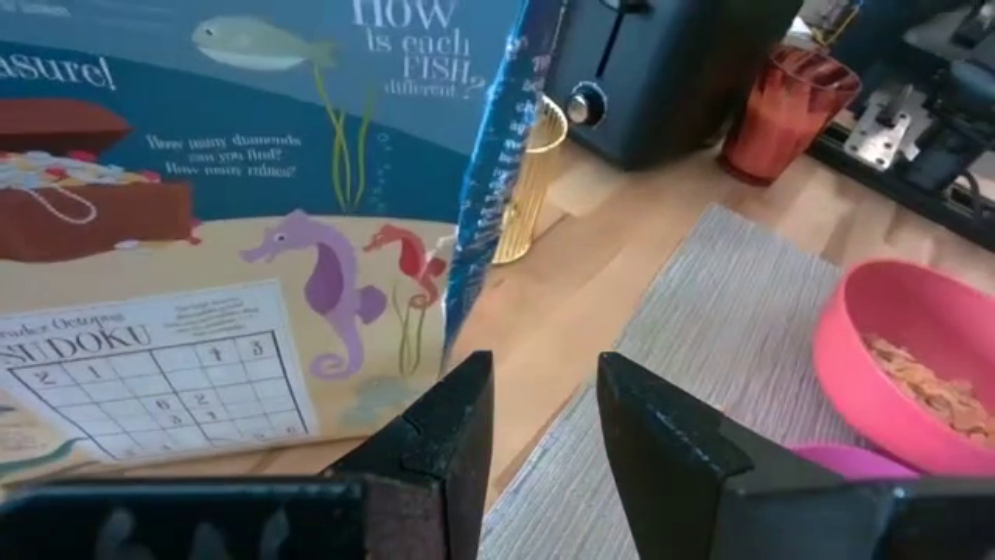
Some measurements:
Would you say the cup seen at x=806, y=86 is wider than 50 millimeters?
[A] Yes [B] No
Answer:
A
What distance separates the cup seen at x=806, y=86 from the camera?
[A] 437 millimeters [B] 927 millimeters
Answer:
A
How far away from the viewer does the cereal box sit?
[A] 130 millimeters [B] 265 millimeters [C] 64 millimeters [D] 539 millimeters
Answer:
A
